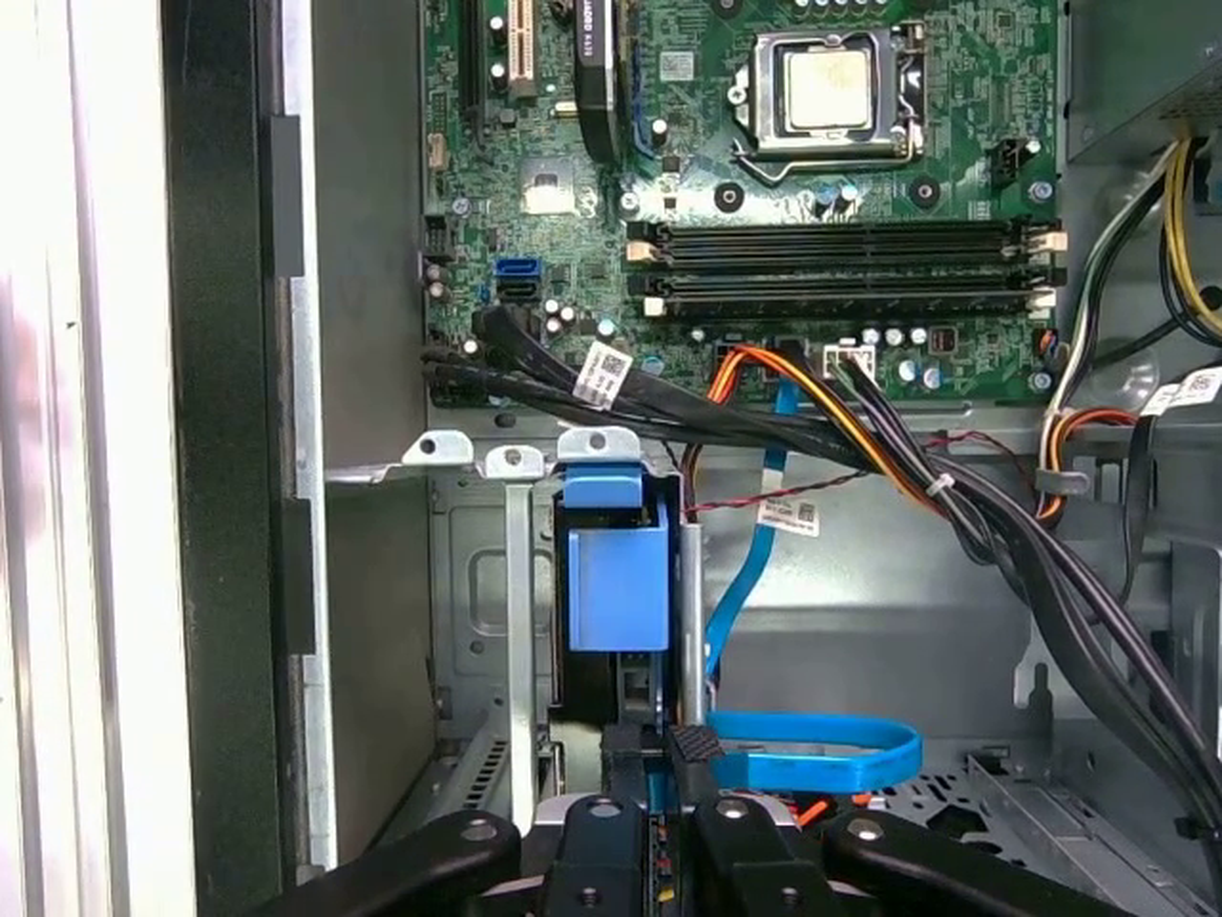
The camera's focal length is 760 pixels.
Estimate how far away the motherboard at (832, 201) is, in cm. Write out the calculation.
Actual size ~ 24.5 cm
Edges: (426, 201), (1056, 201)
Size in the image = 1056 - 426 = 630 px
Distance = focal length * actual size / size in the image = 760 * 24.5 / 630 = 29.6 cm
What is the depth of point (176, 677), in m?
0.337
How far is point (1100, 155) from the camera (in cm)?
28.9
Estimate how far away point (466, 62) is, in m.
0.294
